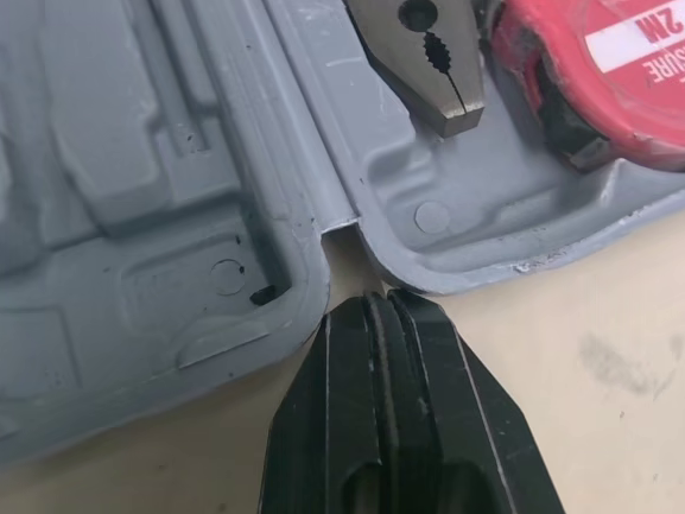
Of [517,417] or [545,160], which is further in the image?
[545,160]

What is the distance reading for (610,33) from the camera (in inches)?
3.89

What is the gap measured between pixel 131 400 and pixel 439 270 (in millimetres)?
60

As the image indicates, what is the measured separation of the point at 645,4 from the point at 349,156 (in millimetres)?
75

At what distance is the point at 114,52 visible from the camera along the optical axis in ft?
0.324

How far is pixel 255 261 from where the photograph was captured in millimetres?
100

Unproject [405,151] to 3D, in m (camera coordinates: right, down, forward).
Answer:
(0.013, -0.022, 0.097)

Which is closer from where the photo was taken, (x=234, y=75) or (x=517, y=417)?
(x=517, y=417)

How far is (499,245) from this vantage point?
0.302 ft

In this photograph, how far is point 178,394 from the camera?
80mm

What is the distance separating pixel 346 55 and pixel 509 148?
45mm

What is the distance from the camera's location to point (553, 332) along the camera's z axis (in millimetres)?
108

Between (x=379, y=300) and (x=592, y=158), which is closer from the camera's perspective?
(x=379, y=300)

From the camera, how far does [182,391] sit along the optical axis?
81 millimetres

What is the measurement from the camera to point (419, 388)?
6.5cm

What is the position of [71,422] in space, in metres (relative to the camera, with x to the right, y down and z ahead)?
(-0.046, 0.028, 0.079)

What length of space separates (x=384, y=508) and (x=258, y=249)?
0.058 meters

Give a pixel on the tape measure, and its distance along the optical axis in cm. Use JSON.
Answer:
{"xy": [635, 55], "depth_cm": 9.8}
